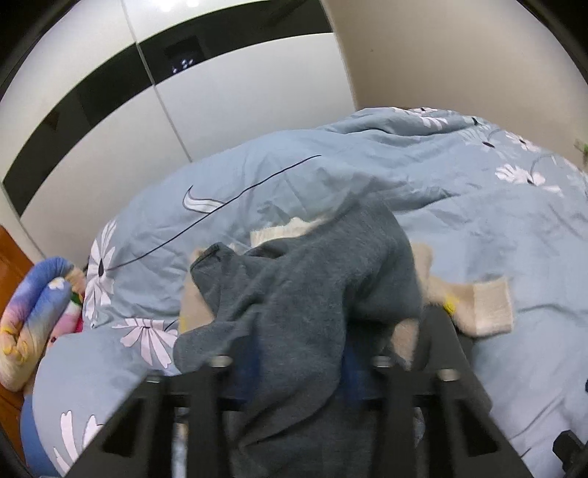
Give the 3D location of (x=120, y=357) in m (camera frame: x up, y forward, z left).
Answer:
(-0.135, 0.214, 0.239)

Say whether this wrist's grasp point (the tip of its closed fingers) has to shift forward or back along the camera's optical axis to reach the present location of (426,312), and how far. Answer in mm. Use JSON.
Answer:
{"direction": "forward", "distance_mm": 63}

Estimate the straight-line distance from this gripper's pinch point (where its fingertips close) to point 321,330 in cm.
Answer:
3.7

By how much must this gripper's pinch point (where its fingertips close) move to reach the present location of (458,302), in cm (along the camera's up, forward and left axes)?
(-1.7, 8.1, -18.8)

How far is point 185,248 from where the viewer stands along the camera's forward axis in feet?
1.14

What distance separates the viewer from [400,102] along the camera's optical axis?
1.82m

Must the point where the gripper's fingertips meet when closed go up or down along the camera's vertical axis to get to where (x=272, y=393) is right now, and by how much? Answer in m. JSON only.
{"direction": "down", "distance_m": 0.027}

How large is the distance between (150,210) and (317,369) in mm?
423

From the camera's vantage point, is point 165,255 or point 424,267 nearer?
point 424,267

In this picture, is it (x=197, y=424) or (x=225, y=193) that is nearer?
(x=197, y=424)

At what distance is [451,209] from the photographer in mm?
327

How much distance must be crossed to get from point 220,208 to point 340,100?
1.19 meters

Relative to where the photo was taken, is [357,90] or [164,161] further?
[357,90]

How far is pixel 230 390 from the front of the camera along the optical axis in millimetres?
68

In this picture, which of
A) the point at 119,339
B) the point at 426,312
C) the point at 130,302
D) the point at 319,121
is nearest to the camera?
the point at 426,312

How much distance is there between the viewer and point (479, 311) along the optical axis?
0.632 feet

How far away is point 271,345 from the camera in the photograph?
0.10 metres

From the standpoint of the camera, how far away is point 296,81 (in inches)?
36.61

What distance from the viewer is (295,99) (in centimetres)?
98.8

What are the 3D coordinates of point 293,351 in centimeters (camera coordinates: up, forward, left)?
(-4.2, 9.4, 0.1)

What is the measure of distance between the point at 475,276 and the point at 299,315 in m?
0.29

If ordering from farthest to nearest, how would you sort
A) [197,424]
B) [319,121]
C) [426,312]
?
[319,121], [426,312], [197,424]

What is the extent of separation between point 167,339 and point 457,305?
0.40 meters

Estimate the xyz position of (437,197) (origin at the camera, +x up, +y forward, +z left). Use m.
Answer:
(0.113, 0.357, -0.266)

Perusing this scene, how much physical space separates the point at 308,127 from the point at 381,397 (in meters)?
1.30

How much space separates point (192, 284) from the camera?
30.7cm

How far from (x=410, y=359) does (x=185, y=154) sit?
112.4 centimetres
